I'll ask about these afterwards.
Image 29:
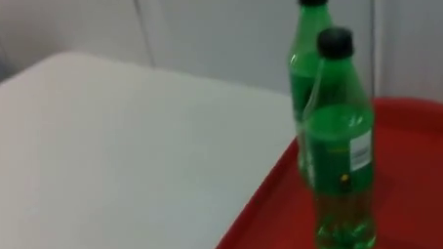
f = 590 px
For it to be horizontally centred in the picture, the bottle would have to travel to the left.
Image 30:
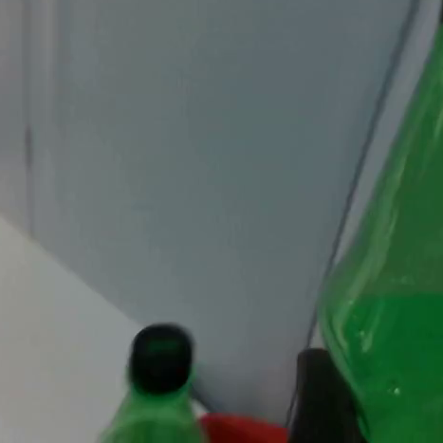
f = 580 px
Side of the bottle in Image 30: left.
